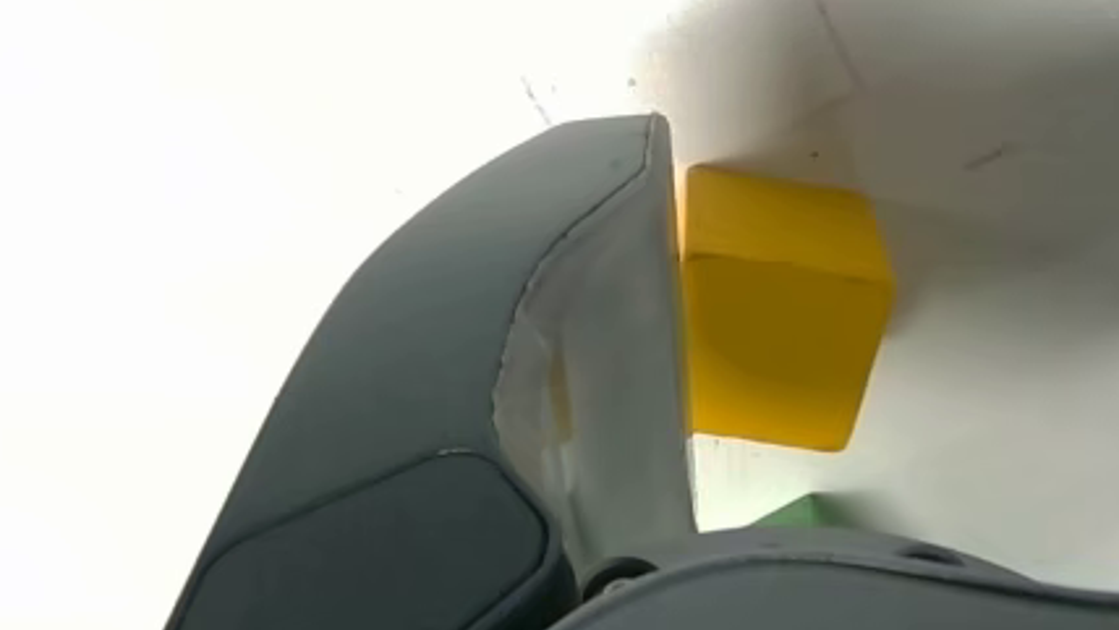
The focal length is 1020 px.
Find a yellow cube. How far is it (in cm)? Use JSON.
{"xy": [783, 307], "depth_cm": 18.8}
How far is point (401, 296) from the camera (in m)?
0.091
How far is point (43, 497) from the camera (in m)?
0.267
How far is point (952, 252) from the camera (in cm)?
22.7
